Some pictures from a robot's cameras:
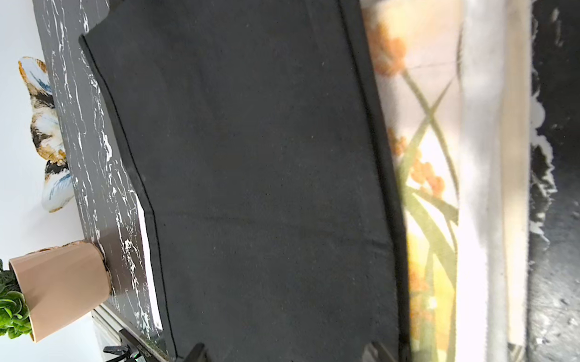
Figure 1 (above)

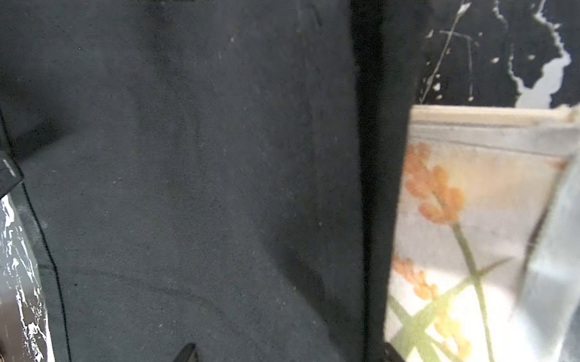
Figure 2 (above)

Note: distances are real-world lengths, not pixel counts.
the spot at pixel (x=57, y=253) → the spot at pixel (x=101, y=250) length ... 41 mm
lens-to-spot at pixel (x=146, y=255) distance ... 183 mm
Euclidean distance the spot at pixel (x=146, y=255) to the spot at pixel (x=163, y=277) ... 15 mm
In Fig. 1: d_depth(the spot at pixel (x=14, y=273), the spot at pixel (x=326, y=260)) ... 358 mm
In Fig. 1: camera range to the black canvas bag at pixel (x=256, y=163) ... 178 mm
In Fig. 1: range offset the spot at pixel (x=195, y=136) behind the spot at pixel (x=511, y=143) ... 83 mm
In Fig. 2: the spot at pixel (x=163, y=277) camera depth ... 185 mm
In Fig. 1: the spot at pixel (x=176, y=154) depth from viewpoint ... 243 mm
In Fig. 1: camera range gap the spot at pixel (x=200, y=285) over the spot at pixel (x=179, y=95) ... 76 mm
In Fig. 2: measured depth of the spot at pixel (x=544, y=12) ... 112 mm
